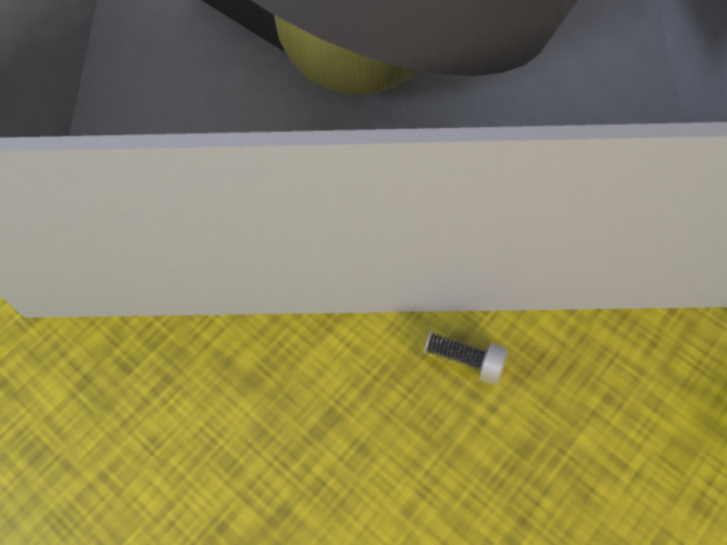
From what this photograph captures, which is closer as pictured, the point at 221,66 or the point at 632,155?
the point at 632,155

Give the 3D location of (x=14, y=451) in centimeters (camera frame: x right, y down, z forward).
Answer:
(-13.7, 7.1, 29.9)

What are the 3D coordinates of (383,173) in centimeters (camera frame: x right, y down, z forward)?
(0.6, -2.9, 22.6)

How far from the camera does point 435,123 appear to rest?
35.8 cm

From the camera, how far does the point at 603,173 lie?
0.742 ft

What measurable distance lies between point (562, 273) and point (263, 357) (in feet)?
0.408

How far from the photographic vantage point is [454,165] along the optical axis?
0.222 meters

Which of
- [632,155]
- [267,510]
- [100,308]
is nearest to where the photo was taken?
[632,155]

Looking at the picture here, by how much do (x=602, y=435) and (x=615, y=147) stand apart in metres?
0.129

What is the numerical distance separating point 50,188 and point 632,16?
295 mm

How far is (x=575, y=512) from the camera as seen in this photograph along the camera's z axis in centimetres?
28.2

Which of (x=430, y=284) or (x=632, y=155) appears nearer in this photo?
(x=632, y=155)

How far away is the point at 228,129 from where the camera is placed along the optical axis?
14.19 inches

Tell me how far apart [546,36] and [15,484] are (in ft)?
0.852

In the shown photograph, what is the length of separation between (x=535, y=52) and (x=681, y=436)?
156mm

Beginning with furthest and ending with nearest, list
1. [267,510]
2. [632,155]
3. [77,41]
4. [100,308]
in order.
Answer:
[77,41] > [100,308] > [267,510] > [632,155]

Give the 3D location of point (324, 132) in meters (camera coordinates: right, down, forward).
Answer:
(-0.011, -0.040, 0.214)

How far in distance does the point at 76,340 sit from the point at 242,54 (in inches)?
6.38

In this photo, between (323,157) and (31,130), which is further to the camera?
(31,130)

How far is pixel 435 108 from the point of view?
0.362 metres

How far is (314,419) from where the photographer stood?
0.301 meters

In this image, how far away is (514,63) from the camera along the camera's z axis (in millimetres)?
265

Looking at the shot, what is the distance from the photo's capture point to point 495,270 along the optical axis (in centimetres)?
28.4
